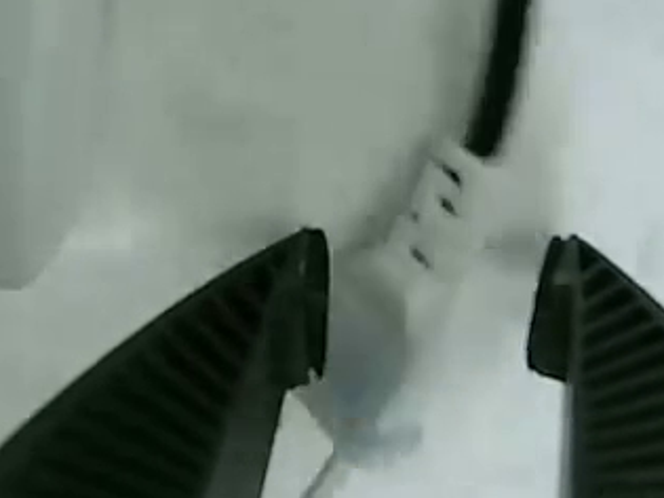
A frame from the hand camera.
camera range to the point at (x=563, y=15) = 3.9 inches
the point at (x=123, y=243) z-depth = 4.7 inches
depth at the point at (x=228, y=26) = 4.1 inches
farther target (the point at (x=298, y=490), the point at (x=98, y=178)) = the point at (x=298, y=490)
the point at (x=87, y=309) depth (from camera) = 4.9 inches
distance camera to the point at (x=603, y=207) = 4.4 inches
